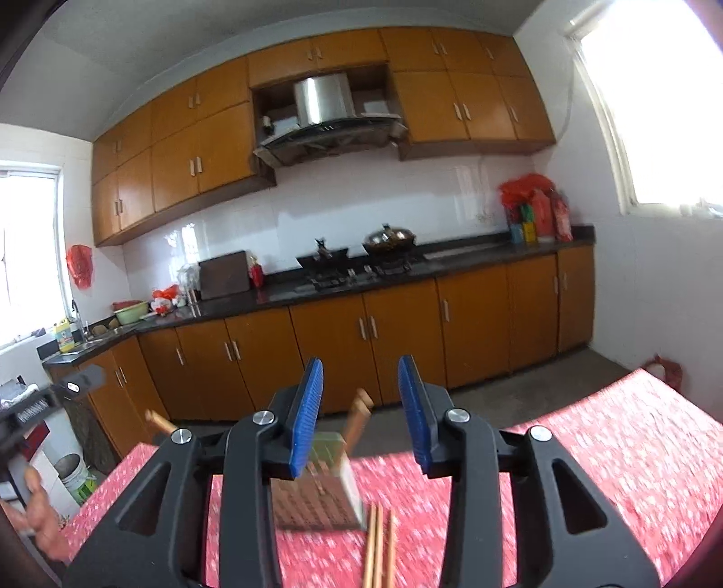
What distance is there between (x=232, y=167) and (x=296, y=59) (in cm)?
85.8

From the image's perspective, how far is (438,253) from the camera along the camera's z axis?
189.7 centimetres

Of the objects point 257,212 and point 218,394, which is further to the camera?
point 257,212

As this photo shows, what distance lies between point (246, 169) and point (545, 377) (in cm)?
220.9

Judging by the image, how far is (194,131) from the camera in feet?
4.513

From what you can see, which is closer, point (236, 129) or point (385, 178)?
point (236, 129)

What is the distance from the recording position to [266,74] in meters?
1.322

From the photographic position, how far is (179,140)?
1380mm

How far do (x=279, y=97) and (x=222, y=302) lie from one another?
148.0 cm

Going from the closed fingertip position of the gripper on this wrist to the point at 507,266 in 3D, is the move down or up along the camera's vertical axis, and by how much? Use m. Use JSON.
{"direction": "up", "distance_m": 0.186}

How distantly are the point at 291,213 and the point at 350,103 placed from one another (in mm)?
860

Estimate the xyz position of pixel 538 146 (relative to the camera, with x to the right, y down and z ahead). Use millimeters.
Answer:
(1304, -1083, 1529)

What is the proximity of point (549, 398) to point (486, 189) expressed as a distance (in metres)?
1.508

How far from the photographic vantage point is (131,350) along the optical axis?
4.374 feet

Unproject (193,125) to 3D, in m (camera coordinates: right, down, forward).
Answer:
(-1.116, -1.122, 1.366)

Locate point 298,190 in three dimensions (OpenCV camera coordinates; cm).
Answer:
(-43.4, -73.0, 183.8)

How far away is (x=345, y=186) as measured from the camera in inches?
72.39

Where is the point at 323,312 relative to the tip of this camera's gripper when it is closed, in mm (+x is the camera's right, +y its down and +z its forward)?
(-188, 56, 1277)

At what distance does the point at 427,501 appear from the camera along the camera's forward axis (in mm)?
310

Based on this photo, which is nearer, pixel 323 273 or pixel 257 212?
pixel 323 273

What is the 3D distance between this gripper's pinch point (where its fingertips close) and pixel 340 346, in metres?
1.340

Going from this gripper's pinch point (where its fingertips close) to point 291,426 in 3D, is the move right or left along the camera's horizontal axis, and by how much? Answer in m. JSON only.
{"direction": "left", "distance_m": 0.022}

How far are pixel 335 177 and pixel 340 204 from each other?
7.80 inches

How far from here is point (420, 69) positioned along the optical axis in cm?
134.0

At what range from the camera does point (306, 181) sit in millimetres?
1829
